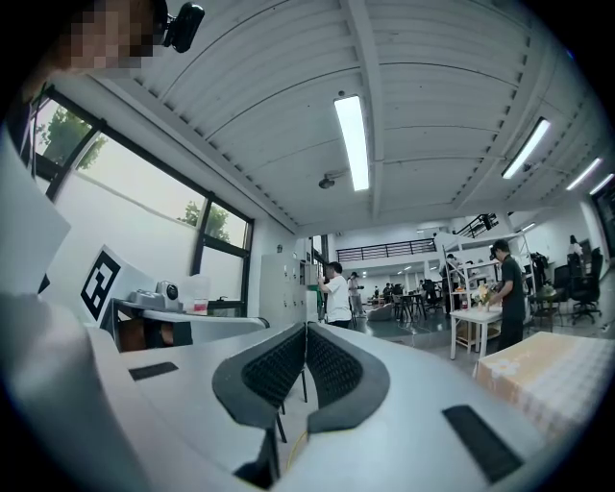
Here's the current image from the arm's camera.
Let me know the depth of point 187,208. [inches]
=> 57.2 in
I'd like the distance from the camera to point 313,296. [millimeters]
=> 2886 mm
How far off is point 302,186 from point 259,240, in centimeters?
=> 111.6 cm
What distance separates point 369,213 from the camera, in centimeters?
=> 292.2 cm
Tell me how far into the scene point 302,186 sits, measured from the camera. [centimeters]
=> 219.6 cm
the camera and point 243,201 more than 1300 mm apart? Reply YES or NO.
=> YES
